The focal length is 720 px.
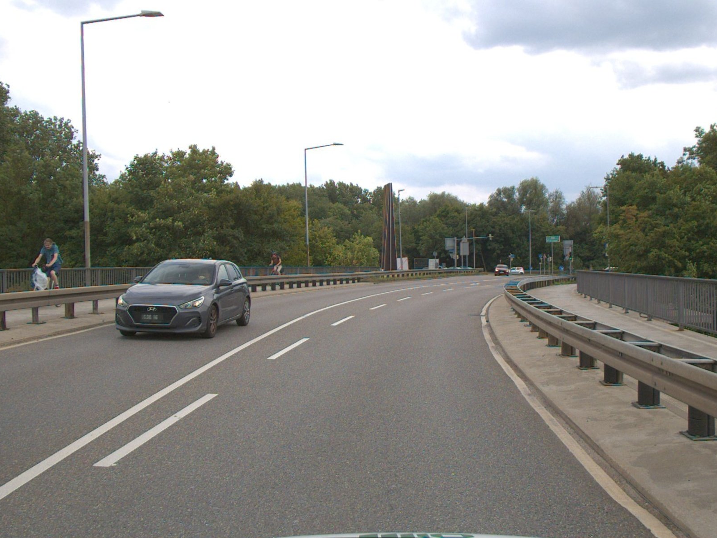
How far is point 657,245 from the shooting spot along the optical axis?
55265 mm

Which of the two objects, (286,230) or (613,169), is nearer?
(286,230)

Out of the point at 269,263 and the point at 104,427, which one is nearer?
the point at 104,427

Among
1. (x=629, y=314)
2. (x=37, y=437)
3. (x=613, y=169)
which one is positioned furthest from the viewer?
(x=613, y=169)

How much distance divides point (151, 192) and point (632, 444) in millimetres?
44281

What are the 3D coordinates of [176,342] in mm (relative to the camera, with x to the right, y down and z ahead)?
(-3165, 1223, 12691)

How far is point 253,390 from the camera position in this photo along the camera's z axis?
334 inches

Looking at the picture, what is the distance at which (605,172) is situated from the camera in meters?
71.4

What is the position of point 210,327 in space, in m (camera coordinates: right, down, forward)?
(-2.90, 1.09, 14.28)

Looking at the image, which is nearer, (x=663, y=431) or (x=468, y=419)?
(x=663, y=431)

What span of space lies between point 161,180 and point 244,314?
33.3m

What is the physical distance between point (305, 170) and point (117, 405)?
4104 centimetres

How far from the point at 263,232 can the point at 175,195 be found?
6365 mm

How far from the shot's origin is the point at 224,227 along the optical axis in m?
48.1

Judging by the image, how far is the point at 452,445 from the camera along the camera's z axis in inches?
238

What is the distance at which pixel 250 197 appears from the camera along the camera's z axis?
47.0 meters

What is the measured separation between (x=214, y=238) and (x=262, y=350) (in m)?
32.0

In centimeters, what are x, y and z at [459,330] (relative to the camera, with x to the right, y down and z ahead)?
(229, 132, 1631)

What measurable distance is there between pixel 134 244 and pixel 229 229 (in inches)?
226

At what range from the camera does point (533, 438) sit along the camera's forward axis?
6395 mm

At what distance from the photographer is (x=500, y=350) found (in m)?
12.6

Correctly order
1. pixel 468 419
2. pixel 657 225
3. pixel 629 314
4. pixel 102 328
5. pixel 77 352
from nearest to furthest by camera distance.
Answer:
pixel 468 419, pixel 77 352, pixel 102 328, pixel 629 314, pixel 657 225

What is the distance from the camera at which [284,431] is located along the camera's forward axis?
6.52m
